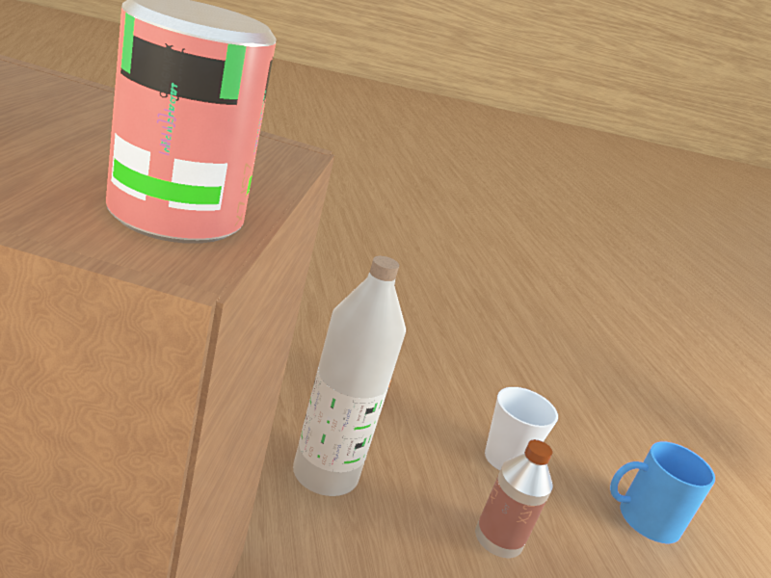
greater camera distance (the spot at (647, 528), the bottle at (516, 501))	The spot at (647, 528).
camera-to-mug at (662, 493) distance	93.5 cm.
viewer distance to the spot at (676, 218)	250.5 cm.
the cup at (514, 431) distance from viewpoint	96.8 cm.
